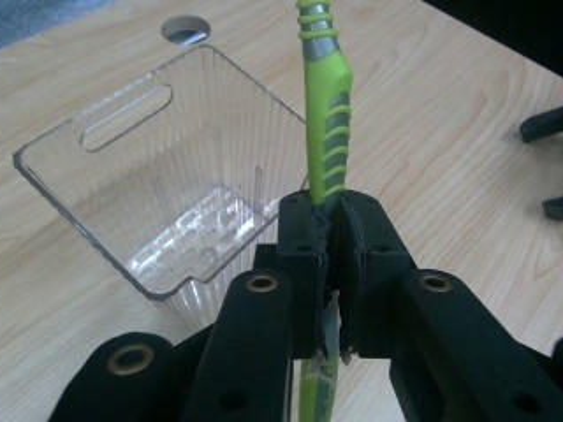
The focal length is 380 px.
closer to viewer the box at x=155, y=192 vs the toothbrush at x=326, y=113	The toothbrush.
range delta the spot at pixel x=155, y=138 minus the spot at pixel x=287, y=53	-6.8 inches.
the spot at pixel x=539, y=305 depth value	10.4 inches.
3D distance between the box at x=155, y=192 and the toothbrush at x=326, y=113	7.2 inches.
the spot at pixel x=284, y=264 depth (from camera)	3.1 inches.
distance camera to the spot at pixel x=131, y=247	10.2 inches.
